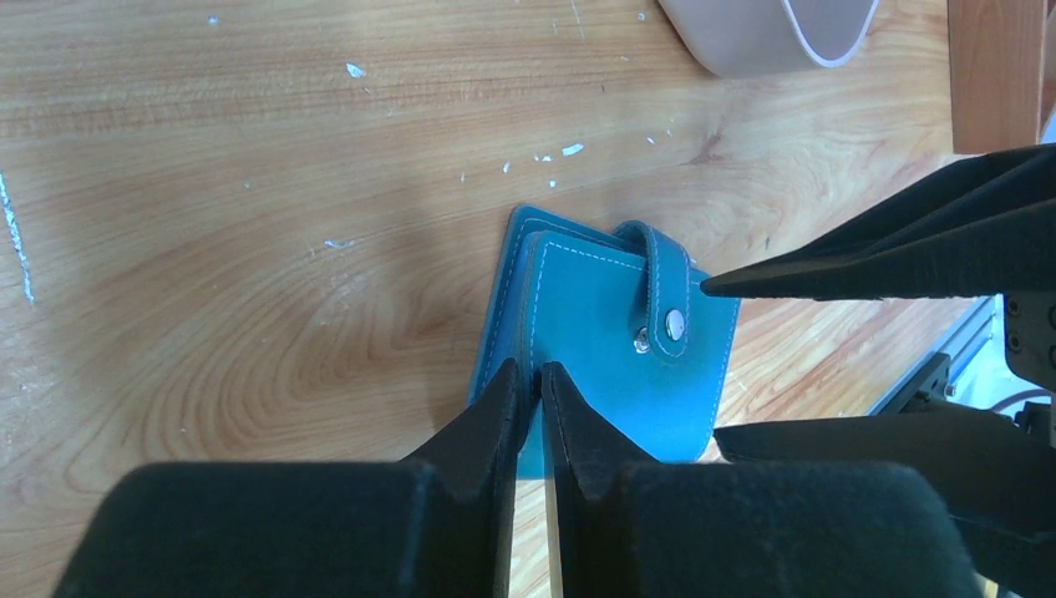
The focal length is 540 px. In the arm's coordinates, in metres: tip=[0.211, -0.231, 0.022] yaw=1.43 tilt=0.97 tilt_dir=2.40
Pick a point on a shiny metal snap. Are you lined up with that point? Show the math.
Shiny metal snap: pixel (676, 320)
Where the gripper would land if lowered straight down: (499, 359)
Error right in the picture ≈ 0.046 m
Error up in the picture ≈ 0.012 m
Picture right, in the arm's axes = (cos(yaw), sin(yaw)) = (cos(1.43), sin(1.43)) = (0.140, 0.990)
Picture up, in the arm's axes = (-sin(yaw), cos(yaw)) = (-0.990, 0.140)
Move = error right × picture right + error up × picture up = 0.046 × (0.140, 0.990) + 0.012 × (-0.990, 0.140) = (-0.005, 0.047) m
Goal = tip + move = (0.211, -0.231) + (-0.005, 0.047) = (0.206, -0.184) m
Length of the move = √((-0.005)² + 0.047²) = 0.047 m
Lined up (within 0.02 m)? 0.047 ≥ 0.02, so no
